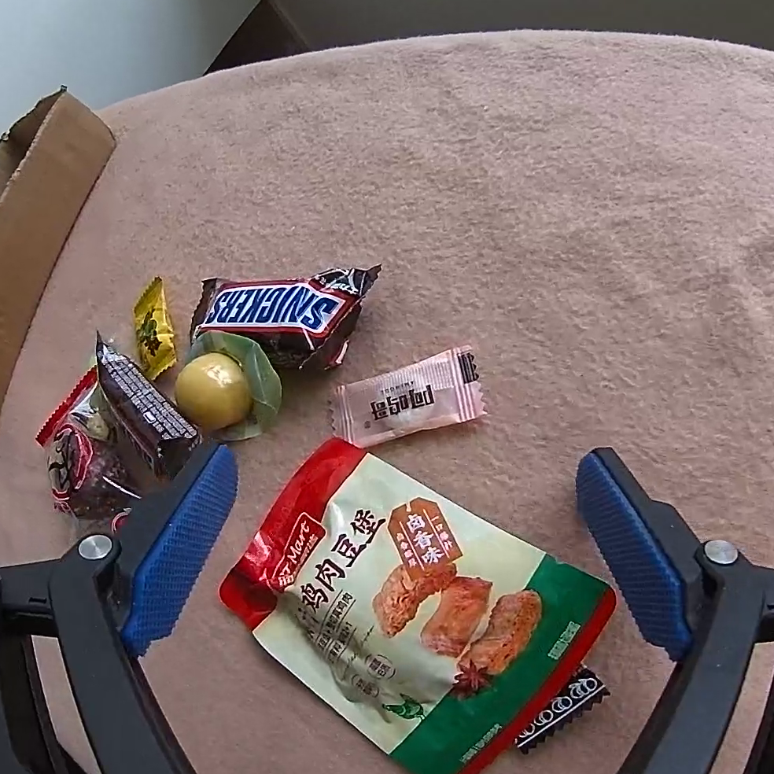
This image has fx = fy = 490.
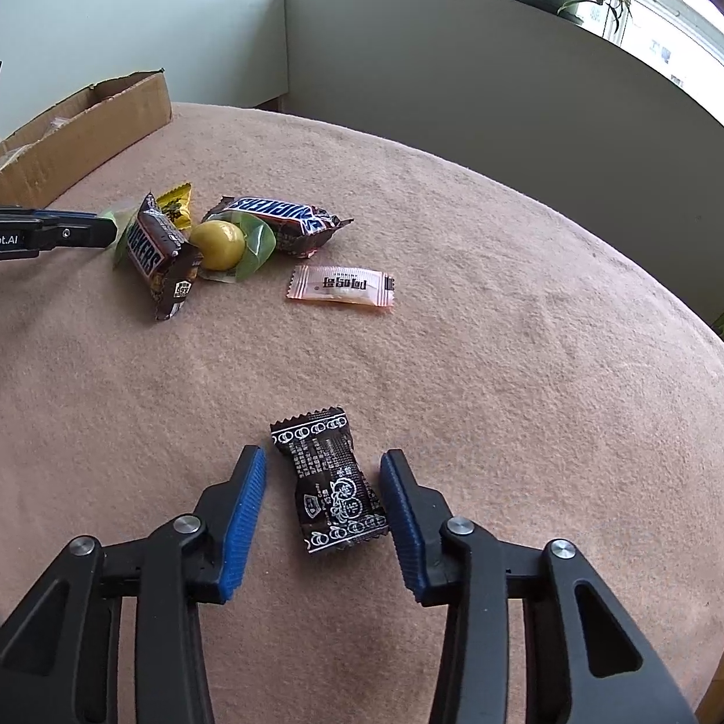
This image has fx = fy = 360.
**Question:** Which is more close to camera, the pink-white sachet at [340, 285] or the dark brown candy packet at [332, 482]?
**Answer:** the dark brown candy packet

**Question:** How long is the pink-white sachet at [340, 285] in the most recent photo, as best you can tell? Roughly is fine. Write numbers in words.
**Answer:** five centimetres

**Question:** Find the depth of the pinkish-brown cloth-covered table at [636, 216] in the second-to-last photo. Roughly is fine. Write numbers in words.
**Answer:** fourteen centimetres

